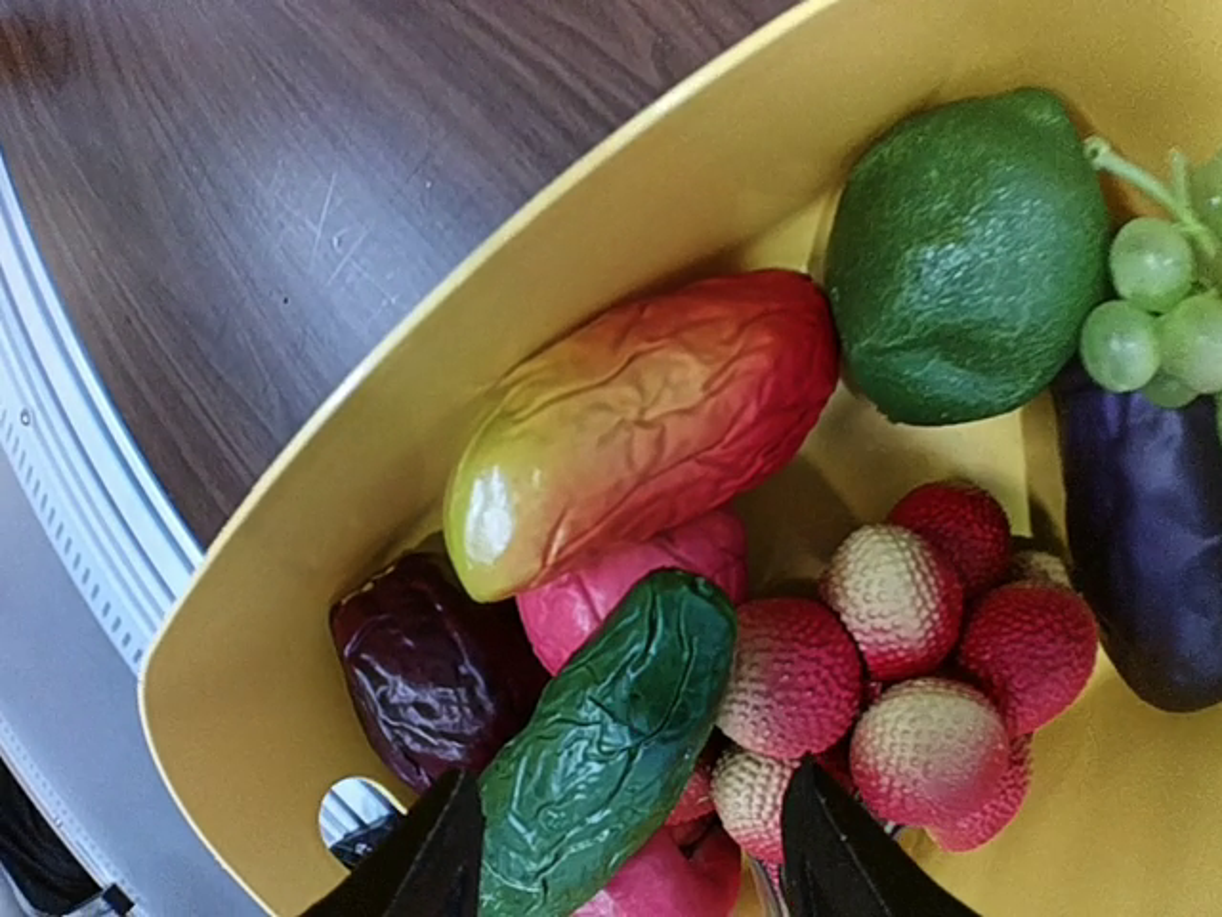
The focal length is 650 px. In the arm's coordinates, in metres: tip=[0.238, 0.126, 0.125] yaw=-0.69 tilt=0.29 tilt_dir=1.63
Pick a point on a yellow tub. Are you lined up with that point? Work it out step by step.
Yellow tub: at (1117, 782)
Going straight down, the gripper lands at: (653, 728)
Error right in the image ≈ 0.134 m
Error up in the image ≈ -0.052 m
Image right, in the arm's axes = (cos(yaw), sin(yaw)) = (cos(-0.69), sin(-0.69)) = (0.771, -0.637)
Image up, in the arm's axes = (-sin(yaw), cos(yaw)) = (0.637, 0.771)
Move = error right × image right + error up × image up = 0.134 × (0.771, -0.637) + (-0.052) × (0.637, 0.771) = (0.070, -0.125) m
Target = tip + move = (0.238, 0.126) + (0.070, -0.125) = (0.308, 0.001) m
Distance to move = √(0.070² + (-0.125)²) = 0.143 m
Lined up (within 0.02 m)? 0.143 ≥ 0.02, so no
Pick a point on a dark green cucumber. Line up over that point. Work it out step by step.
Dark green cucumber: at (579, 791)
Going straight down, the gripper lands at: (653, 728)
Error right in the image ≈ -0.014 m
Error up in the image ≈ -0.016 m
Image right, in the arm's axes = (cos(yaw), sin(yaw)) = (cos(-0.69), sin(-0.69)) = (0.771, -0.637)
Image up, in the arm's axes = (-sin(yaw), cos(yaw)) = (0.637, 0.771)
Move = error right × image right + error up × image up = -0.014 × (0.771, -0.637) + (-0.016) × (0.637, 0.771) = (-0.021, -0.003) m
Target = tip + move = (0.238, 0.126) + (-0.021, -0.003) = (0.217, 0.123) m
Distance to move = √((-0.021)² + (-0.003)²) = 0.021 m
Lined up to begin with (within 0.02 m)? 0.021 ≥ 0.02, so no
